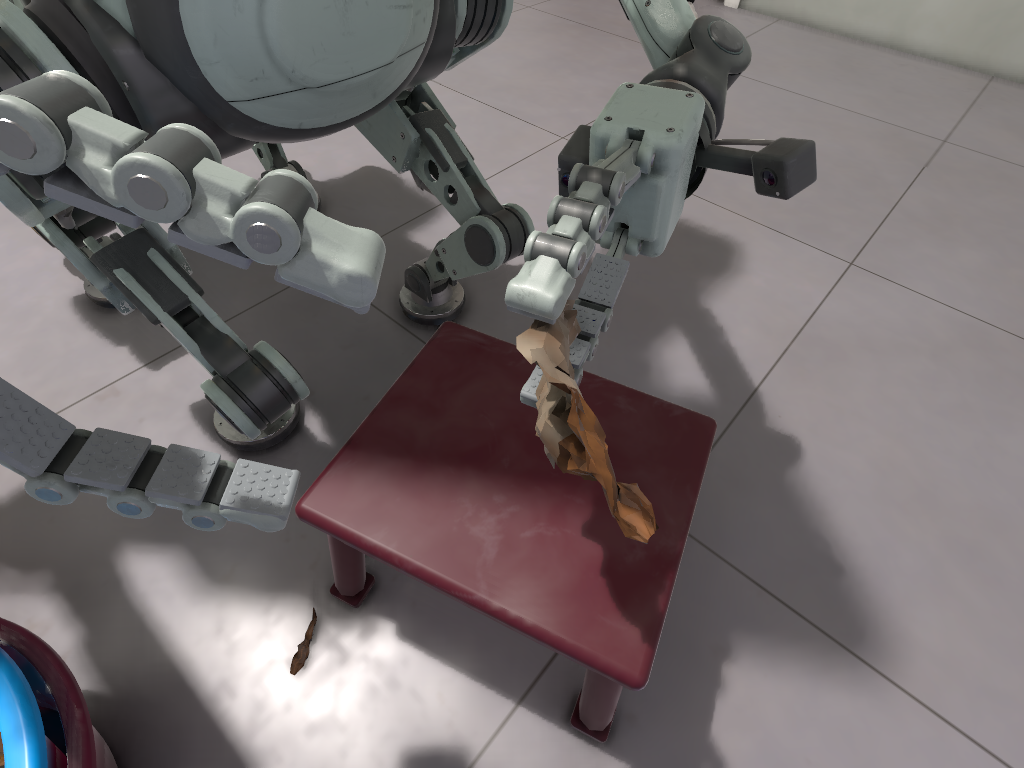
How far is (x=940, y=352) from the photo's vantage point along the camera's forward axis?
0.75 metres

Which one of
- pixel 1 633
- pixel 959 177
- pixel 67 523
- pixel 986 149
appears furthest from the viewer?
pixel 986 149

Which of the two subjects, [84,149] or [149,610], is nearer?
[84,149]

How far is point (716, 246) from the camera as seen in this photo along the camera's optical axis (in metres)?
0.89

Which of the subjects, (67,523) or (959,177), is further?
(959,177)

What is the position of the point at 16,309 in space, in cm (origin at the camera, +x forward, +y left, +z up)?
(73.2, 68.3, 10.3)

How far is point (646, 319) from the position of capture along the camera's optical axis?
0.77 metres

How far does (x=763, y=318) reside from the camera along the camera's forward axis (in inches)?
30.70

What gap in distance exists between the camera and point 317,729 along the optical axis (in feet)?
1.44

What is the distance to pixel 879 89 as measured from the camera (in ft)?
4.40

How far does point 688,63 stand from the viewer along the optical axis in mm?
325

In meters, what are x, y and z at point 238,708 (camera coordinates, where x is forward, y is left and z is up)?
(0.446, 0.230, -0.273)

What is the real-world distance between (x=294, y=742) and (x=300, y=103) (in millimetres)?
488

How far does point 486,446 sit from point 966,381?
0.70m

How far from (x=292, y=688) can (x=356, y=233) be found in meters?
0.46

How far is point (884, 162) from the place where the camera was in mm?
1098

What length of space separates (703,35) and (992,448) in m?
0.63

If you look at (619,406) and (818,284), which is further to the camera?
(818,284)

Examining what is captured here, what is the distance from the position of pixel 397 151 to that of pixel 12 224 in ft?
2.35

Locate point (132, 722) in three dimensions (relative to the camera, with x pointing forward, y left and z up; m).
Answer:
(0.437, 0.312, -0.278)

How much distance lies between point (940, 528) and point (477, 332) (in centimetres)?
54.5

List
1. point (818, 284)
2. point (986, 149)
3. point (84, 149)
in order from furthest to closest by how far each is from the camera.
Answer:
point (986, 149) > point (818, 284) > point (84, 149)

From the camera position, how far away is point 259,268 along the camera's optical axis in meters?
0.81
